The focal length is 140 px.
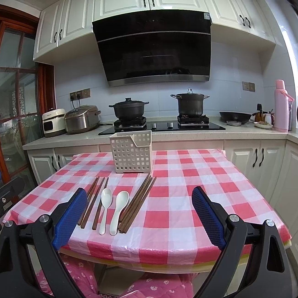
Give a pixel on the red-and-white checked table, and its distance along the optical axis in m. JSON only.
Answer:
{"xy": [187, 183], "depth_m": 0.436}

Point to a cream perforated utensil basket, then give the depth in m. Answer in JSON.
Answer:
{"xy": [131, 152], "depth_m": 0.507}

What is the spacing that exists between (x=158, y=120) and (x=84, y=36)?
1004 mm

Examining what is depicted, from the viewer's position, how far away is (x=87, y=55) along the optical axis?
1143 mm

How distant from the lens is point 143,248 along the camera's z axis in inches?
8.73

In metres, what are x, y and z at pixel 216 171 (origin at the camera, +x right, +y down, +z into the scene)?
(0.261, 0.084, 0.493)

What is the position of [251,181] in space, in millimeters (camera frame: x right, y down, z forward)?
(752, 229, 811)

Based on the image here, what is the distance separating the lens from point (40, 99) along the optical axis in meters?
1.173

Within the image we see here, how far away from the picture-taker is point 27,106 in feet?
3.426

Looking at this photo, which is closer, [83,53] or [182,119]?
[182,119]

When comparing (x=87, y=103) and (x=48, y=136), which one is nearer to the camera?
(x=48, y=136)

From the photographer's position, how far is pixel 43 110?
123.2 centimetres

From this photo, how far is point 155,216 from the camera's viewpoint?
0.310 meters

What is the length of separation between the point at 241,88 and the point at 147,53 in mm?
985

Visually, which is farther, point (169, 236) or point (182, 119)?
point (182, 119)

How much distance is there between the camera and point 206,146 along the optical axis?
2.449 feet

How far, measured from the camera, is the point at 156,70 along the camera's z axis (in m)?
1.048

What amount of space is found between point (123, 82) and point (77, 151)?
2.341 feet

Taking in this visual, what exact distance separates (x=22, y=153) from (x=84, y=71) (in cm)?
107.3
